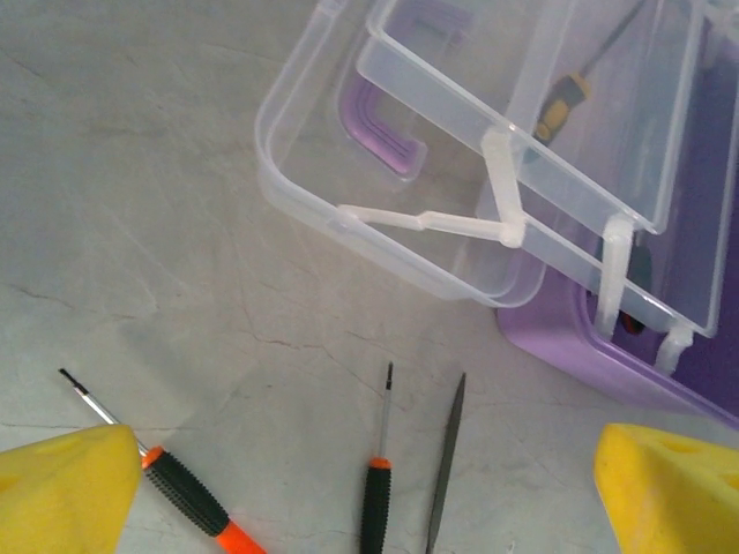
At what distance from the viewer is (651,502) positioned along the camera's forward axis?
0.077m

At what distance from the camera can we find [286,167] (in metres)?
0.247

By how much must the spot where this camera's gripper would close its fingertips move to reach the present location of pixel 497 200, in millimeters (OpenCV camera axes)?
(50, -65, 78)

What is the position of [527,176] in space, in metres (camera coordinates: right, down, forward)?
(0.057, -0.035, 0.156)

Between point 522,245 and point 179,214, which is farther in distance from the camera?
point 179,214

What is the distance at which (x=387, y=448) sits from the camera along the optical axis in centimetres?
24.2

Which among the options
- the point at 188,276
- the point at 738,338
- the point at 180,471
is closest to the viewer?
the point at 180,471

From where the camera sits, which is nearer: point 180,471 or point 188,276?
point 180,471

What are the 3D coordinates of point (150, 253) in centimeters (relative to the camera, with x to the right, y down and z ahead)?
(-10.0, -1.2, 21.3)

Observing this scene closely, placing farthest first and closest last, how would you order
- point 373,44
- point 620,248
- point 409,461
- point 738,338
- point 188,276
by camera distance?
point 738,338, point 409,461, point 188,276, point 620,248, point 373,44

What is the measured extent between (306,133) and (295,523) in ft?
0.668

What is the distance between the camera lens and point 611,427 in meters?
0.089

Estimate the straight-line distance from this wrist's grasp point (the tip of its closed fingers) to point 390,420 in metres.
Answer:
0.159

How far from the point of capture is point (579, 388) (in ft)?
0.993

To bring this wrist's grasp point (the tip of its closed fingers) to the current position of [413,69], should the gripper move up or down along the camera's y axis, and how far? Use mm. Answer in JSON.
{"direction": "up", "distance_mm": 97}

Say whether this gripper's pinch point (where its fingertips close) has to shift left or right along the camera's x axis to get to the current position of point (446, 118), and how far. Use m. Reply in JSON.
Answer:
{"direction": "right", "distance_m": 0.026}

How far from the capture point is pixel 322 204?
0.794ft

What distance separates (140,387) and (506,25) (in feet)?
1.123

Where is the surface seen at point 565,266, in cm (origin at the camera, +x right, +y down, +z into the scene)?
(8.9, -0.6, 19.9)

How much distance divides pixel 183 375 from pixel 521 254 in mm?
184

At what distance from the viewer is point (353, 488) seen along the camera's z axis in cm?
23.1

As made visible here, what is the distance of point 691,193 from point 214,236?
26.6 centimetres

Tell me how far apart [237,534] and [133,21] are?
9.97 inches

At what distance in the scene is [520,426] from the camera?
0.913 ft

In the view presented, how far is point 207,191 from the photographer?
0.748ft

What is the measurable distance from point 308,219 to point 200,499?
14.3cm

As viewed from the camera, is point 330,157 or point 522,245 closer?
point 522,245
